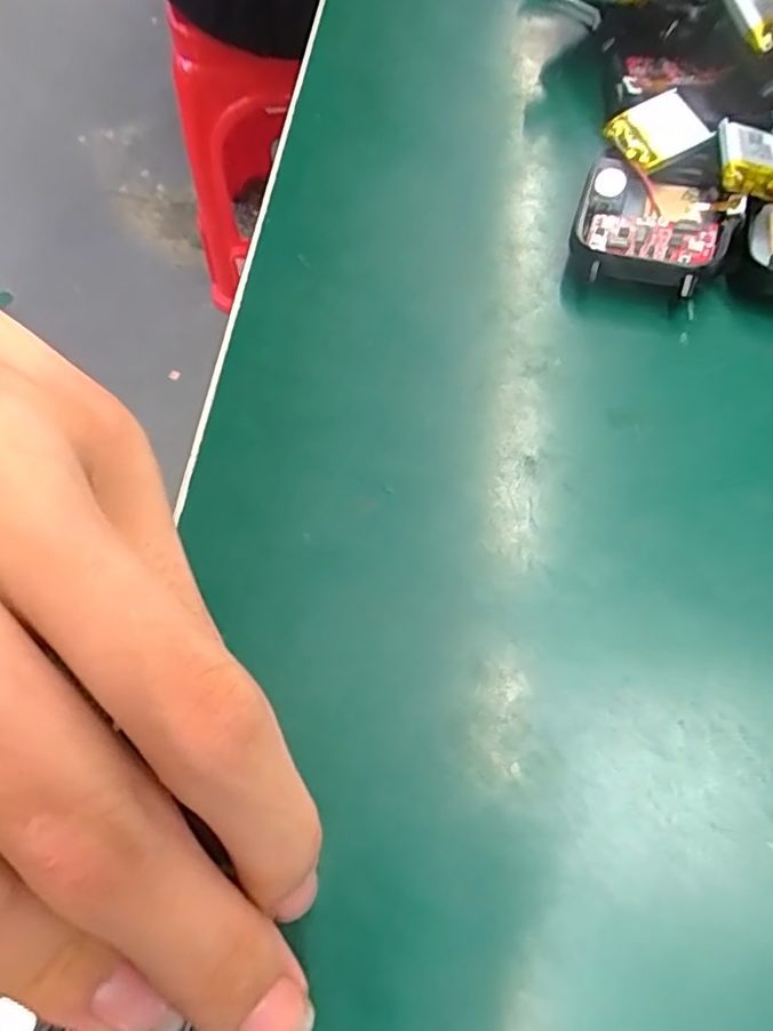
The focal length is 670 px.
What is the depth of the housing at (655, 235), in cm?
17.0
